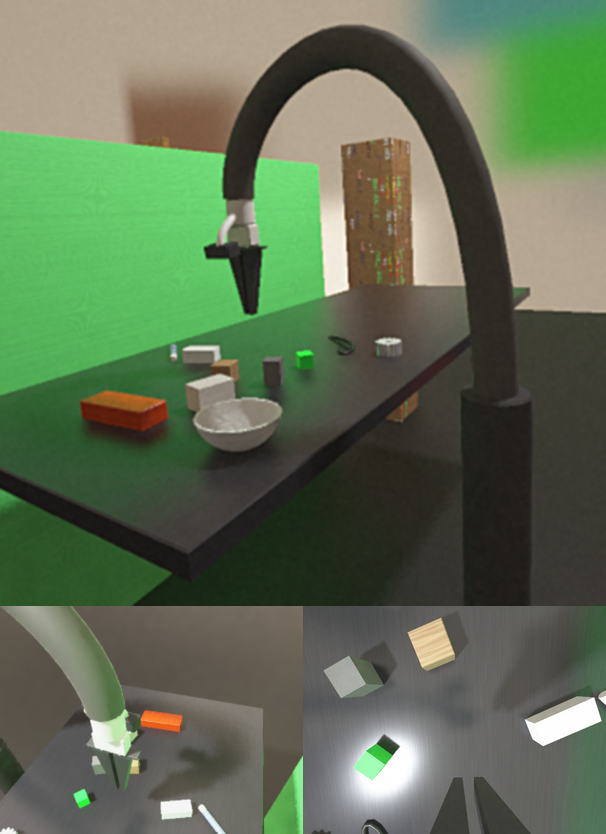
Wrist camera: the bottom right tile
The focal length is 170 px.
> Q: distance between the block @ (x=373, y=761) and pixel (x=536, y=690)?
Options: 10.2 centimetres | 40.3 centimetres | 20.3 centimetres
20.3 centimetres
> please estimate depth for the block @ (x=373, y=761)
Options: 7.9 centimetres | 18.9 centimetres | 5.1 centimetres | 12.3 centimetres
18.9 centimetres
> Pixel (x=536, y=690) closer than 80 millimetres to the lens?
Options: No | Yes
No
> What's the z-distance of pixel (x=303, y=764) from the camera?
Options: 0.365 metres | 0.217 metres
0.217 metres
